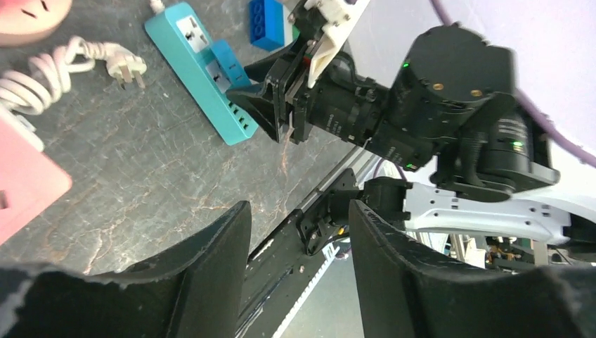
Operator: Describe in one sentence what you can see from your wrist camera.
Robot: Beyond my dark gripper fingers, a black robot arm with its gripper at a teal and blue object works over a grey, stone-patterned tabletop that also holds a coiled white cord with a plug, pinkish objects at the left edge and a small blue block, with cables and a pale floor off to the right.
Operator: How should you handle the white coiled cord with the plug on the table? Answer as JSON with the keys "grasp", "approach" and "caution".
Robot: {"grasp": "hold the plug by its solid white body, not by the metal prongs or the cord", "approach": "come down from above with the fingers on either side of the plug body", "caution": "lift slowly so the coiled cord can follow without snagging or being pulled tight"}
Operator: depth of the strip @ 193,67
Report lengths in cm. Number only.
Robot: 32.5
